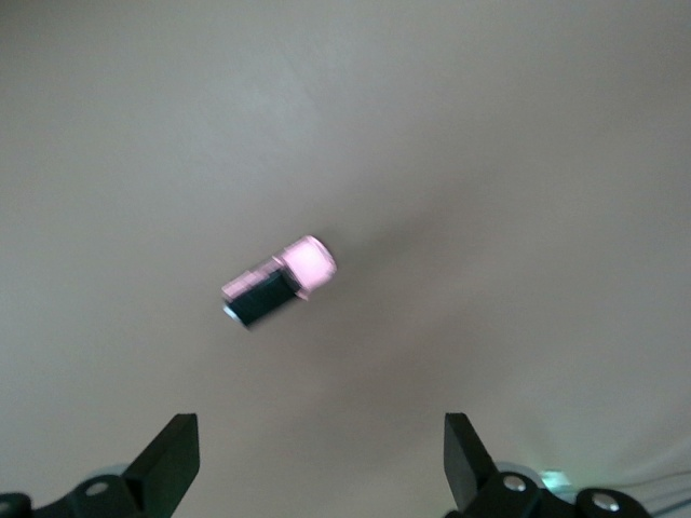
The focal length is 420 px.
Measured from the camera, the spot at (462, 330) is 495 millimetres away.
In this photo, of the spot at (475, 452) and the spot at (529, 151), the more distant one is the spot at (529, 151).
The 3D distance between the spot at (138, 366) and the spot at (526, 256) comes to 452 millimetres.
The range from the camera to the spot at (526, 256) is 475 millimetres.
Looking through the camera, the spot at (242, 254) is about 442 millimetres away.
The direct distance between the spot at (529, 151) and the spot at (462, 330) works out to 213 millimetres.
The distance from the camera to the spot at (487, 259) comes out to 471 millimetres.
